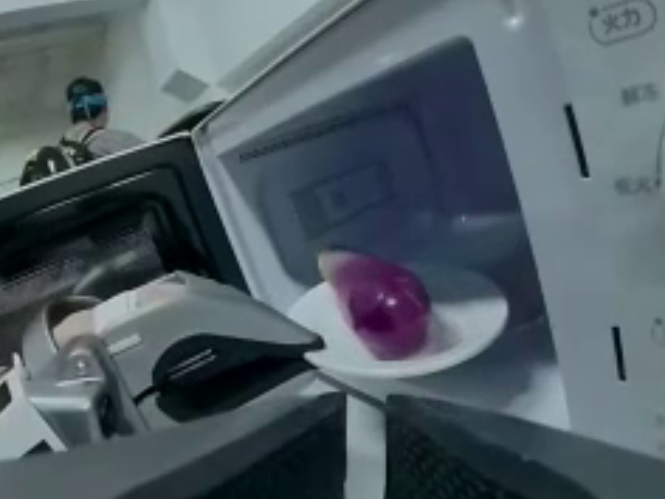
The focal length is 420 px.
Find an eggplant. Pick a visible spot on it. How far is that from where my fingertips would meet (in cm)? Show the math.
Where the fingertips would meet: pixel (345, 390), depth ≈ 10.7 cm
Eggplant: pixel (390, 303), depth ≈ 21.4 cm
Forward = object depth − fingertip depth = 21.4 − 10.7 = 10.7 cm
Right of the fingertips ≈ 1.7 cm
Down from the fingertips ≈ 0.5 cm
Distance = √(forward² + right² + down²) = √(10.7² + 1.7² + 0.5²) = 10.8 cm
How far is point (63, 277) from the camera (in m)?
0.315
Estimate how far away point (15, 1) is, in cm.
179.6
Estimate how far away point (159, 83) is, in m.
2.622
